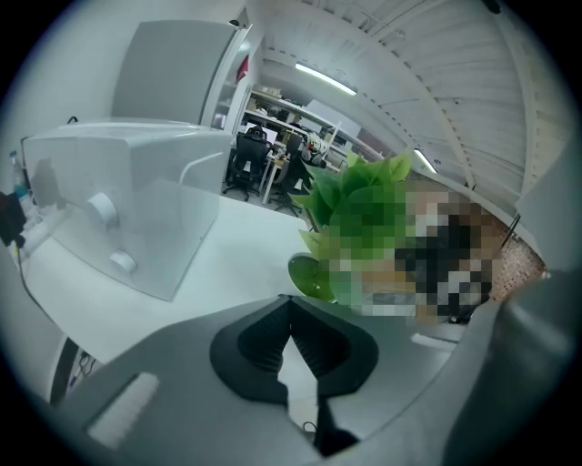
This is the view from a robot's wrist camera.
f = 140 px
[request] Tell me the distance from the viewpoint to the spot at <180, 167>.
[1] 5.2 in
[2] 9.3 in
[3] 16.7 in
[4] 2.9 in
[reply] 1
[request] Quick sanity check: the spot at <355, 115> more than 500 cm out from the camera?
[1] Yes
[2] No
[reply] 2
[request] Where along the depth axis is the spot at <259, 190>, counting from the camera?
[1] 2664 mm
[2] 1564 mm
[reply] 1
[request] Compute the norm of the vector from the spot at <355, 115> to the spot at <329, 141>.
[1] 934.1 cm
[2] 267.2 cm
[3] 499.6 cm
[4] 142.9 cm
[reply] 4
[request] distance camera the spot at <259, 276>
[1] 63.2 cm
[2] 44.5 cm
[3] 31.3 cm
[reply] 3
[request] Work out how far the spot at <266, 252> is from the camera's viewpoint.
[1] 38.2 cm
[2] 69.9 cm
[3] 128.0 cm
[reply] 1
